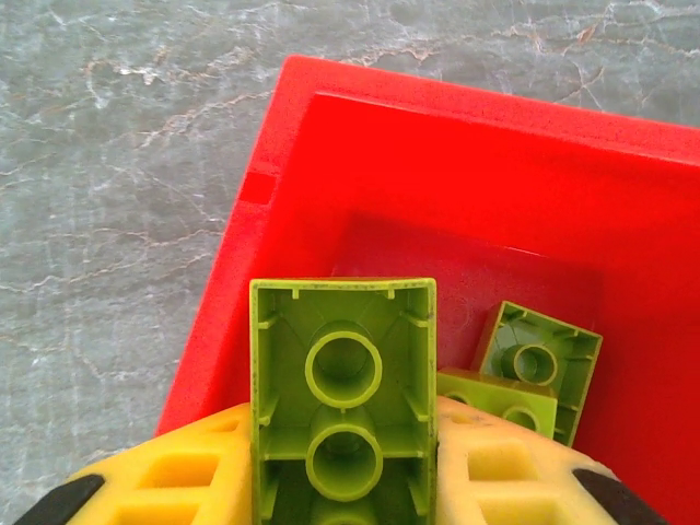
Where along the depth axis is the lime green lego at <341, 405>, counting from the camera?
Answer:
Approximately 7.3 cm.
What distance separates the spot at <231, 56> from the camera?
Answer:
Close to 19.7 cm.
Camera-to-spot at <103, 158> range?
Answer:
19.2 cm or so.
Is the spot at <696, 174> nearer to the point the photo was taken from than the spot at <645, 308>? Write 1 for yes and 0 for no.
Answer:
1
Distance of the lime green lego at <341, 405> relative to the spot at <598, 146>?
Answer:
Around 7.6 cm, point to point.
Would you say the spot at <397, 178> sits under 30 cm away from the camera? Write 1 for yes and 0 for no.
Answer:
1
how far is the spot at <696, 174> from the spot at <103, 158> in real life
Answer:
About 21.2 cm apart.
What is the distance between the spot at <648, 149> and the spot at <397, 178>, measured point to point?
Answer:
They're about 6.4 cm apart.
